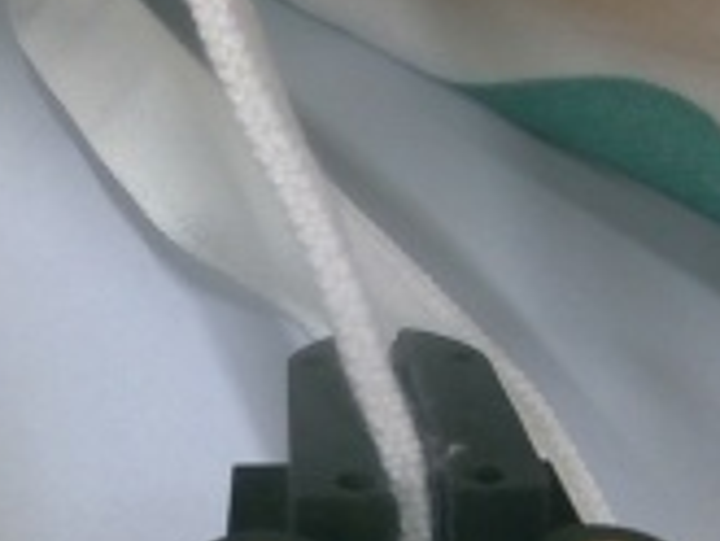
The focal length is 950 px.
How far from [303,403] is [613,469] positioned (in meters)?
0.04

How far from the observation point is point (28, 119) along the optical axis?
18.4cm

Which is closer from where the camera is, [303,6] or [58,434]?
[58,434]

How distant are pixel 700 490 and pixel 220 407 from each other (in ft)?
0.20

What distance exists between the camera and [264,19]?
0.18m

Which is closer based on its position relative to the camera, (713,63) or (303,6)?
(713,63)

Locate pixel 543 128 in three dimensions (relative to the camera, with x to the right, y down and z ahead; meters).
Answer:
(0.026, -0.020, 0.140)

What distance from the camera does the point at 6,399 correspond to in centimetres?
14.5

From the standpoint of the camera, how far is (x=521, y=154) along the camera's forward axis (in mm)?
144

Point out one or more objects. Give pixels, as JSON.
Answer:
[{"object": "white handle strap", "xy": [333, 303]}]

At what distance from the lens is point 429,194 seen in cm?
14.5

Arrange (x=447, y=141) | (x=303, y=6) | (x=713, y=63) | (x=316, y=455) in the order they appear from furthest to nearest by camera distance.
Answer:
(x=303, y=6), (x=447, y=141), (x=713, y=63), (x=316, y=455)

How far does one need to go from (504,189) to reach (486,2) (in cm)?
2.8

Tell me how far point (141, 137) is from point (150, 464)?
63 mm

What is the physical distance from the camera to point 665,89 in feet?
0.41

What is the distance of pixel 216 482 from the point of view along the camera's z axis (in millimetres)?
125

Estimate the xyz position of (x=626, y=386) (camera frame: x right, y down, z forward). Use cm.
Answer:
(3.3, 1.5, 11.9)

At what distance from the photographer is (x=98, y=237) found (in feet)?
0.52
